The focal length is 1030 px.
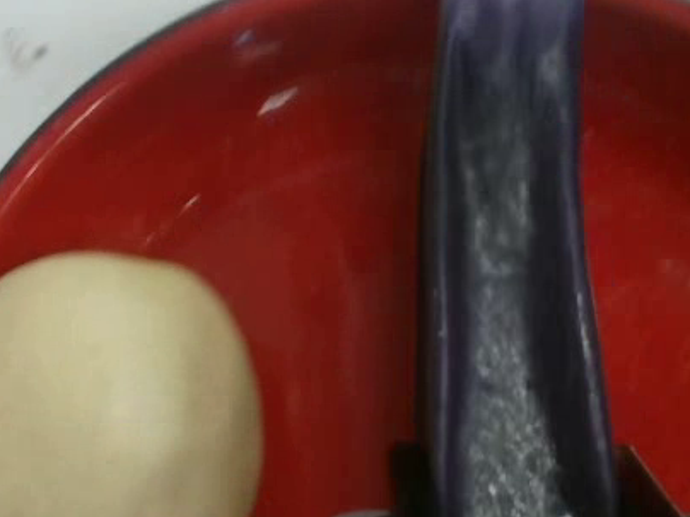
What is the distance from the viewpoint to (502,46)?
0.628 feet

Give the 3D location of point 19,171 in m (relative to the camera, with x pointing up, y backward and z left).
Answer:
(0.020, -0.243, 0.076)

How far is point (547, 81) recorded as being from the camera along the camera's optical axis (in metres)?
0.191

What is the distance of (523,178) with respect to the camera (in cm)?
18.4

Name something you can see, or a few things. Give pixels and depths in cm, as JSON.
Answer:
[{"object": "pale yellow round fruit", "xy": [81, 451], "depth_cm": 19.9}, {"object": "long purple eggplant", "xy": [508, 350], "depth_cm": 17.4}]

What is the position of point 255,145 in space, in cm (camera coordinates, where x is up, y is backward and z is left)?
(2.9, -27.0, 2.3)

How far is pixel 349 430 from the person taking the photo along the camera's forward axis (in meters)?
0.252

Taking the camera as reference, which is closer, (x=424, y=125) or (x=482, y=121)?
(x=482, y=121)

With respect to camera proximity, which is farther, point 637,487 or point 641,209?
point 641,209

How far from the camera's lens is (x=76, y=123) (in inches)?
9.63

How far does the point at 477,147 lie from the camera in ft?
0.607

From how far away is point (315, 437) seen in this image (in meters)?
0.253

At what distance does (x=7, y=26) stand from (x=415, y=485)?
20.6 centimetres

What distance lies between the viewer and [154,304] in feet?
0.702

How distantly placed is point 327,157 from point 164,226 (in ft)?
0.150

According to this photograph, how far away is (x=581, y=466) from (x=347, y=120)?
13.0cm
